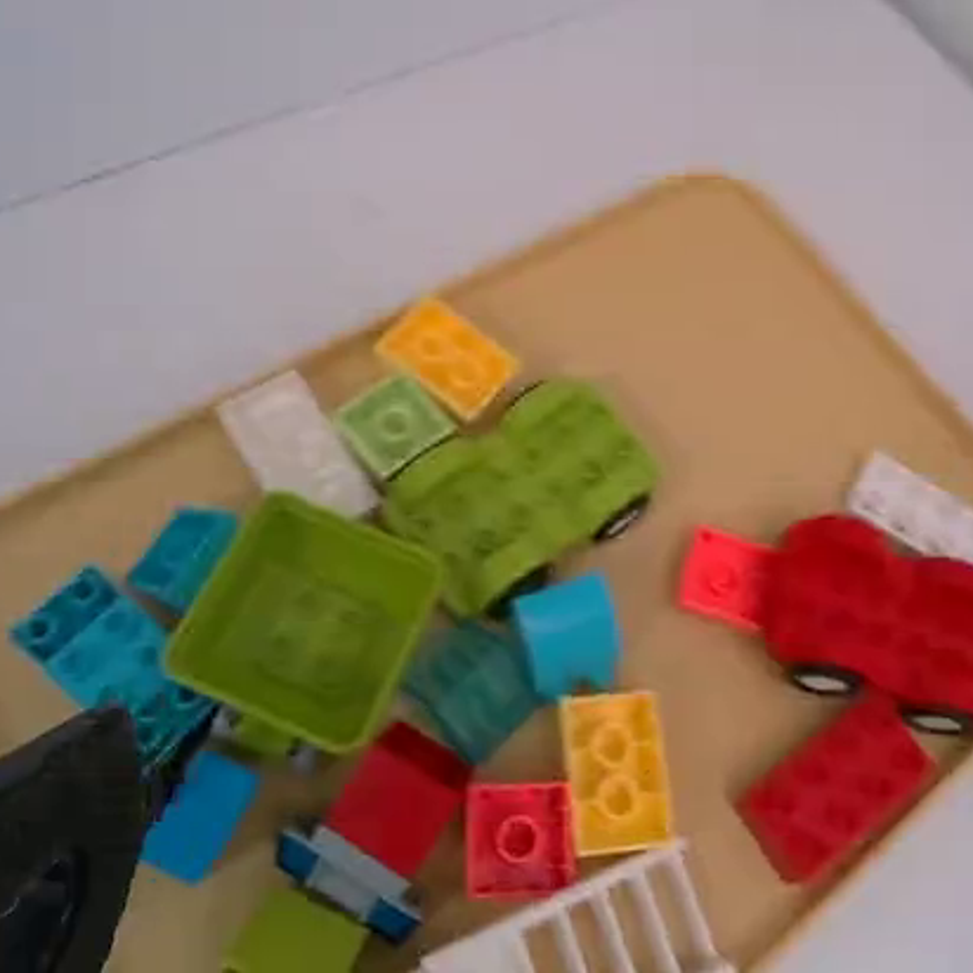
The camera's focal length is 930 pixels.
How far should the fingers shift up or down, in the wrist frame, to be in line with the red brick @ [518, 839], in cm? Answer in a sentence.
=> The up/down move of the end effector in its own frame that lines it up with the red brick @ [518, 839] is 16.9 cm down.
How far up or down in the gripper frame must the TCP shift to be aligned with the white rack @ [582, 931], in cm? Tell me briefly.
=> Move 19.1 cm down.
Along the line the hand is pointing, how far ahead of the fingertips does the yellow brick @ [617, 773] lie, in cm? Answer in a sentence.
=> Along the tool axis, the yellow brick @ [617, 773] sits beyond the tool tip by 14.6 cm.
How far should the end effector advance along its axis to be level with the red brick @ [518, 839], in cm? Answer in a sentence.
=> Projected onto the approach axis, the distance from the fingertips to the red brick @ [518, 839] comes to 12.6 cm.
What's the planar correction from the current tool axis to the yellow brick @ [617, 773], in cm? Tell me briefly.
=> Move the gripper 0.8 cm right and 16.2 cm down.
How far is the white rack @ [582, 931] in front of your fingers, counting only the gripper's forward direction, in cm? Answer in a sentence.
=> The white rack lies ahead of the gripper tips, along the gripper axis, by 11.1 cm.
